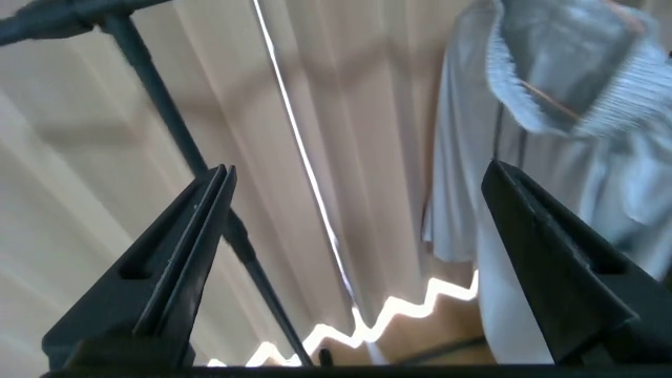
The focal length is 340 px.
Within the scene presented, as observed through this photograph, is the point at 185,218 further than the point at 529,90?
No

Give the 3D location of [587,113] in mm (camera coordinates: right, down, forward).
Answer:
(215, -64, 294)

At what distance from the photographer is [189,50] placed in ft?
1.814

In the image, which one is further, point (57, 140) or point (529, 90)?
point (57, 140)

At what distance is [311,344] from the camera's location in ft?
3.915

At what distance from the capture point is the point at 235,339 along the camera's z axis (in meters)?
1.138

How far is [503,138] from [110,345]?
503 millimetres

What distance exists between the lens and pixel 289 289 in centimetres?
103.6

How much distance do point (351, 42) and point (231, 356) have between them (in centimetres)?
107.6

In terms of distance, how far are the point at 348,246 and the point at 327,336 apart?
0.483 metres

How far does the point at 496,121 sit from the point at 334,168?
34.4 centimetres

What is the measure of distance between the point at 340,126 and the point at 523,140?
0.378 metres

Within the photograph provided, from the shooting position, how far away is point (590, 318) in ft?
0.318

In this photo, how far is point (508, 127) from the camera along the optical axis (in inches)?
17.84

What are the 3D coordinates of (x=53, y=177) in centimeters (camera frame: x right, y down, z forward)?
(-50.0, -1.8, 58.9)

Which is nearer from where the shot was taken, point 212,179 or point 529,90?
point 212,179

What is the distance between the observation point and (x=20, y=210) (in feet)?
2.055

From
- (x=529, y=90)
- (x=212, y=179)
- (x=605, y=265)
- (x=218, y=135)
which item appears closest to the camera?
(x=605, y=265)

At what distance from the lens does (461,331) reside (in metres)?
1.099

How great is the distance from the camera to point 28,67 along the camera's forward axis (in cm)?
47.9

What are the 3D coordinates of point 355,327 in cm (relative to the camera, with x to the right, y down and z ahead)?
(6.0, 47.3, 116.3)

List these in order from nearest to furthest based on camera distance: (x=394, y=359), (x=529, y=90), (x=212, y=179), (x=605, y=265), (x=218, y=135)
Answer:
(x=605, y=265) → (x=212, y=179) → (x=529, y=90) → (x=218, y=135) → (x=394, y=359)

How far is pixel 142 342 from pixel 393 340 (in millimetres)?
1174
